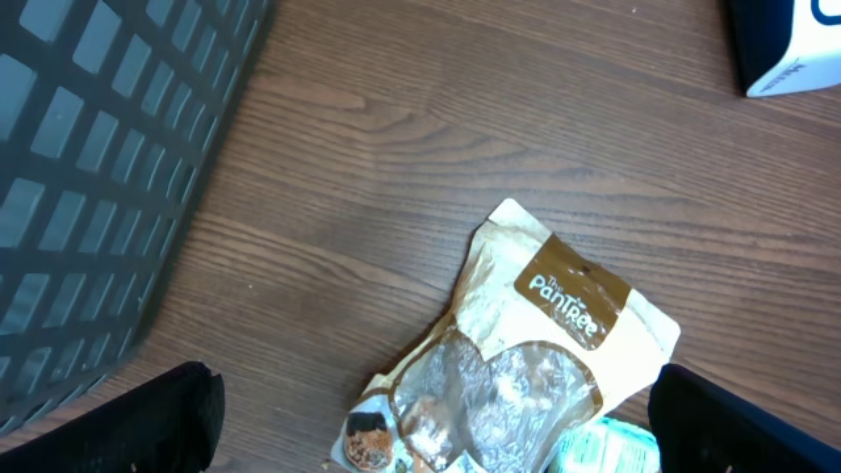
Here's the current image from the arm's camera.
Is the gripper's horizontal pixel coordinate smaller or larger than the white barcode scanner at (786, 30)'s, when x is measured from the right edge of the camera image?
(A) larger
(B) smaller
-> A
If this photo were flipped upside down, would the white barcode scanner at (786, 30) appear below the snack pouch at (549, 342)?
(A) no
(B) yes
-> B
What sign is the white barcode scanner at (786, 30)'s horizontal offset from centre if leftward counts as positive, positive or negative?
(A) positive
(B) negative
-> B
